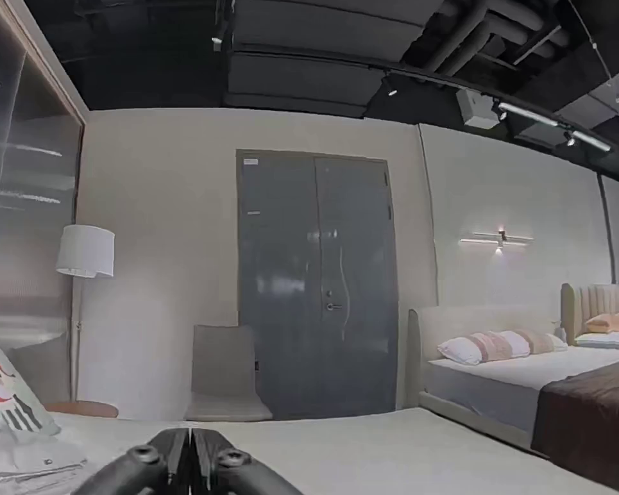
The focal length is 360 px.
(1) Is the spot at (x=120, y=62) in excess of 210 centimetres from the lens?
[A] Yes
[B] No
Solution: A
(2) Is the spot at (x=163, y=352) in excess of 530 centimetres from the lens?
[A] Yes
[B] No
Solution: B
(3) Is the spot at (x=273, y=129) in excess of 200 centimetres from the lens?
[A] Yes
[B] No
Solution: A
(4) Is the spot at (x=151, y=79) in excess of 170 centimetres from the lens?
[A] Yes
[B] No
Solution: A
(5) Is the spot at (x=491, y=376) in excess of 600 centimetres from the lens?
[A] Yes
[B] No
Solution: B
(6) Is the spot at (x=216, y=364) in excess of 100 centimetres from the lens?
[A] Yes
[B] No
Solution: A
